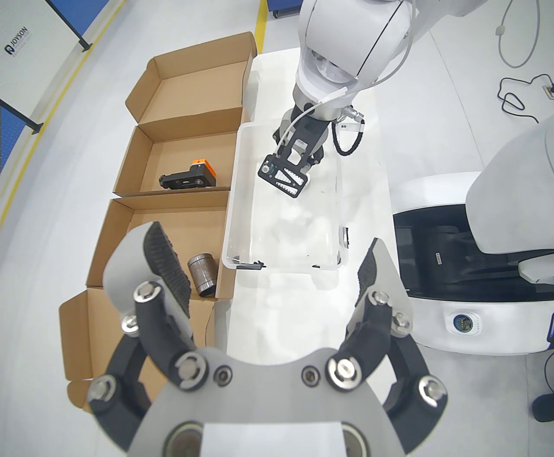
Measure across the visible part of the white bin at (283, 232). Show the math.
Physical size ≈ 22.0 cm
Edge pixels: (230, 192), (340, 199)
Size in pixels = sqrt((340 - 230)^2 + (199 - 192)^2) = 110 px
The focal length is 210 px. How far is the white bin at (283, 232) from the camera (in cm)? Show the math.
Distance = focal length * physical size / size in pixels = 210 * 22.0 / 110 = 42.0 cm
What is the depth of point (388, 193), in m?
0.409
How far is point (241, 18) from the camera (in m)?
1.871
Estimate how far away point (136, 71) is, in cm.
195.0
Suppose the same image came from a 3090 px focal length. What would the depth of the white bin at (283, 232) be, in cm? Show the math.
Distance = focal length * physical size / size in pixels = 3090 * 22.0 / 110 = 618.0 cm
